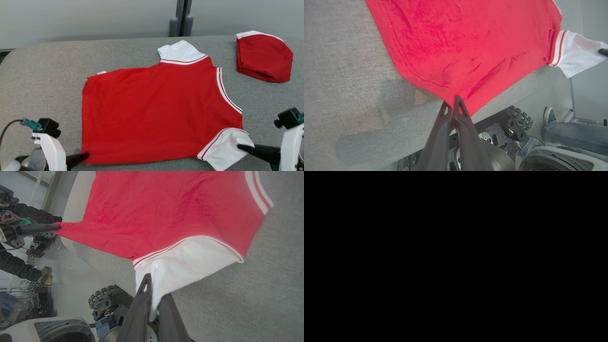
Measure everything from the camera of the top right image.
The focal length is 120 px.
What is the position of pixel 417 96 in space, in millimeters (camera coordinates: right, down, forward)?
(-51, 17, 156)

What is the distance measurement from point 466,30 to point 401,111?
0.478 feet

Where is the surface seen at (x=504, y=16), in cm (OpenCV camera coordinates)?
(8.8, -12.0, 20.9)

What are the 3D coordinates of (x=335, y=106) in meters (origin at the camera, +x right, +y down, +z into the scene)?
(-0.127, 0.024, 0.119)

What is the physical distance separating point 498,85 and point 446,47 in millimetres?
104

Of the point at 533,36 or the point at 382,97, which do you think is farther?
the point at 533,36

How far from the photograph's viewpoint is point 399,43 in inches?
5.44

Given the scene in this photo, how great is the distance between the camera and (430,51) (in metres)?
0.154

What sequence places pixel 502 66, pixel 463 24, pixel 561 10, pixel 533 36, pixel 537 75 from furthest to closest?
pixel 561 10, pixel 537 75, pixel 533 36, pixel 502 66, pixel 463 24

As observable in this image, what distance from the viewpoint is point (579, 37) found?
0.247m

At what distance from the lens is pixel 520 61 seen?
0.738ft

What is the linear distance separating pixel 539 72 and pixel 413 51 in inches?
11.82

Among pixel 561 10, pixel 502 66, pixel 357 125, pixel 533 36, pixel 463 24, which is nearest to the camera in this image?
pixel 357 125

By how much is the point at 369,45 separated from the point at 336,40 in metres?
0.031

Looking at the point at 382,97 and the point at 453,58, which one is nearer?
the point at 382,97

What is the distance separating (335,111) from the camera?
0.393 feet

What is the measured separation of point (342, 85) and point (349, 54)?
0.034m

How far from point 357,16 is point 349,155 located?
6.24 inches

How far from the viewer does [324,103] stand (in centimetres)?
11.5

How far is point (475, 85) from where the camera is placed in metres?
0.181

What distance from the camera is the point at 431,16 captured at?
0.501 feet

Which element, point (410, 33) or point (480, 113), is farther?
point (480, 113)

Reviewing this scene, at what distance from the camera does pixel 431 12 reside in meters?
0.153
